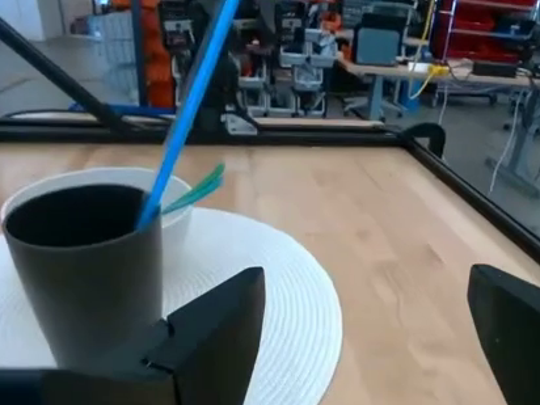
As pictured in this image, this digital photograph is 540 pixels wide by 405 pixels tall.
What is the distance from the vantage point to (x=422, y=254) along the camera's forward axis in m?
0.45

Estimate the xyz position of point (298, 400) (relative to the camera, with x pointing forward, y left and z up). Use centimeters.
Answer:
(28.3, -1.9, -13.4)

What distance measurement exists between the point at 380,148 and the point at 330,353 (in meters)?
0.54

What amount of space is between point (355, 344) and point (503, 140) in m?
3.90

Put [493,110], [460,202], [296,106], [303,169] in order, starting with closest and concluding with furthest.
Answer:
1. [460,202]
2. [303,169]
3. [296,106]
4. [493,110]

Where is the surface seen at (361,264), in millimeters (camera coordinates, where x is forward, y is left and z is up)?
(433, -95, -64)

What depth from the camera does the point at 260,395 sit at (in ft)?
0.94

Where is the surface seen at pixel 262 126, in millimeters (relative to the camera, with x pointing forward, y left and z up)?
(812, 11, 143)

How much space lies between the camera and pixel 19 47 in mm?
656

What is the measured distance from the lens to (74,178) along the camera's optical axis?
417mm

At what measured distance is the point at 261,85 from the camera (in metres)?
2.27

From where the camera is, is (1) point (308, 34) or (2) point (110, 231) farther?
(1) point (308, 34)

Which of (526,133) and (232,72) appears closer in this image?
(232,72)

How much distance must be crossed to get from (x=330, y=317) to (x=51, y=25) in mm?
5392

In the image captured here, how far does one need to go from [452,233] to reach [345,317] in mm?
216

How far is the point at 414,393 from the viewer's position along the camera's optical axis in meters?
0.29

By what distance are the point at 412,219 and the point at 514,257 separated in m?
0.13

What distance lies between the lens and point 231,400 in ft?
0.27

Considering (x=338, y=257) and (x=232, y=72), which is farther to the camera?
(x=232, y=72)

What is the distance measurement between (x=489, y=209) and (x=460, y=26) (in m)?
3.90

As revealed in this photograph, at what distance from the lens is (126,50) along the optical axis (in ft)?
9.00

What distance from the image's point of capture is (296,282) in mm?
400

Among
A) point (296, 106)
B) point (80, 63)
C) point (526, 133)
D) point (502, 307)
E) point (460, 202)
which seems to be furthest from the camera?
point (80, 63)
